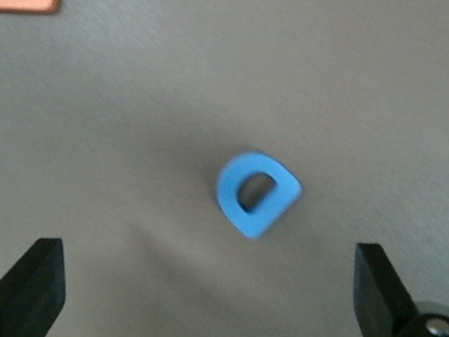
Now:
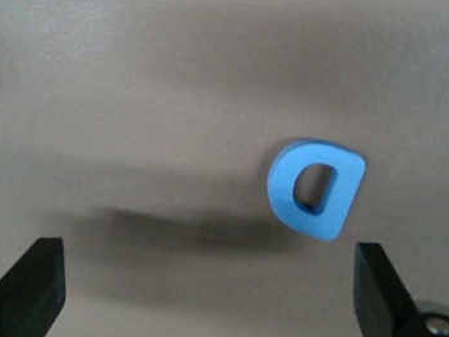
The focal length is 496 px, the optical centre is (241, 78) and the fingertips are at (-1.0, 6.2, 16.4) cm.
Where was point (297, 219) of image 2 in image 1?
[233, 211]
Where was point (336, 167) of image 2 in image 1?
[278, 184]
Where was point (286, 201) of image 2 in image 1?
[229, 194]
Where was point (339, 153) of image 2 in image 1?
[286, 172]
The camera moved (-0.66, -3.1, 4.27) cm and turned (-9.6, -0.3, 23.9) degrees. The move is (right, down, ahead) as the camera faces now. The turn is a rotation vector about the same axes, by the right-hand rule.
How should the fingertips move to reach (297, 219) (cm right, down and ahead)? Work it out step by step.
Same point in image 1: (233, 211)
Lens distortion: small
Without the rotation = (233, 211) rotated by (9.6, 0.3, -23.9) degrees = (272, 119)
Shift in y = 119 - 219 = -100 px
Pixels from centre = 119 - 78 = 41 px
Depth = (focal length · move down - pixels from centre · move ahead) / shift = (496 · (-3.1) - 41 · 4.27) / (-100) = (-1537.6 - 175.07) / (-100) = -1712.67 / (-100) = 17.1 cm
Right of the camera = (x - centre x) · depth / focal length = (297 - 241) · 17.1 / 496 = 1.9 cm
Down from the camera = (y - centre y) · depth / focal length = (219 - 78) · 17.1 / 496 = 4.9 cm
From the fingertips = (right, down, depth) - fingertips = (1.9, 4.9, 17.1) - (-1.0, 6.2, 16.4) = (2.9, -1.3, 0.7) cm
Between the fingers? maybe
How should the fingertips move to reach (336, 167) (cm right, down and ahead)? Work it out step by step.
Same point in image 1: (278, 184)
Lens distortion: small
Without the rotation = (278, 184) rotated by (9.6, 0.3, -23.9) degrees = (302, 78)
Shift in y = 78 - 167 = -89 px
Pixels from centre = 78 - 78 = 0 px
Depth = (focal length · move down - pixels from centre · move ahead) / shift = (496 · (-3.1) - 0 · 4.27) / (-89) = (-1537.6 - 0) / (-89) = -1537.6 / (-89) = 17.3 cm
Right of the camera = (x - centre x) · depth / focal length = (336 - 241) · 17.3 / 496 = 3.3 cm
Down from the camera = (y - centre y) · depth / focal length = (167 - 78) · 17.3 / 496 = 3.1 cm
From the fingertips = (right, down, depth) - fingertips = (3.3, 3.1, 17.3) - (-1.0, 6.2, 16.4) = (4.3, -3.1, 0.9) cm
Between the fingers? no
